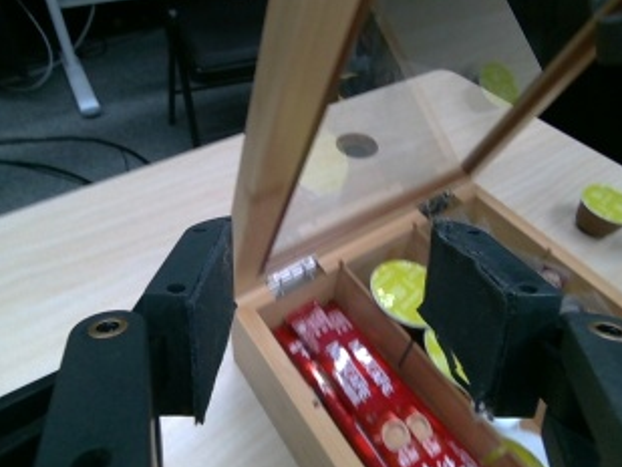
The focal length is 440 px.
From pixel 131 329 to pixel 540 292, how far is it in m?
0.07

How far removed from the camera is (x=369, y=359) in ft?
0.90

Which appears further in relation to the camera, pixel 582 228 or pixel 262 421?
pixel 582 228

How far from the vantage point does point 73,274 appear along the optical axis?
359 mm

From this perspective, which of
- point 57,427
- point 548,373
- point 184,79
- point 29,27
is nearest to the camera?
point 57,427

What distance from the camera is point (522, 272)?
7.9 cm

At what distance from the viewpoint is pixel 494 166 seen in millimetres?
508

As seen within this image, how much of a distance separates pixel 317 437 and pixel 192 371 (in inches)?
6.54

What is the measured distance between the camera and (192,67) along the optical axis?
1.09 meters

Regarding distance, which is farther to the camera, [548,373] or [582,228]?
[582,228]

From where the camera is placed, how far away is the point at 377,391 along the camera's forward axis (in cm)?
25.6

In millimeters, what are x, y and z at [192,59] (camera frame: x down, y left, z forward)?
(-442, 302, 1095)

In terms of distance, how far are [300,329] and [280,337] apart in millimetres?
15

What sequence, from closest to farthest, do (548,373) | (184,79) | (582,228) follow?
(548,373) → (582,228) → (184,79)

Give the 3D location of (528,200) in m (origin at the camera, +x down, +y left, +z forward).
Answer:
(-0.036, -0.231, 0.473)

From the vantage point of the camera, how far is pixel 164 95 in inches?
67.78

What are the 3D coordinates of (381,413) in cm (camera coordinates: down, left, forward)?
(10.1, -3.9, 24.6)

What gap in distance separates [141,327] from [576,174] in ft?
1.83

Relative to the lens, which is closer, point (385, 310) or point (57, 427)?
point (57, 427)

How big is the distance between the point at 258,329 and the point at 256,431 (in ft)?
0.27

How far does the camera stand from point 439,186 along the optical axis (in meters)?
0.35

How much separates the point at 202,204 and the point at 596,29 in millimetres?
333

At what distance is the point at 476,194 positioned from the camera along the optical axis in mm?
357
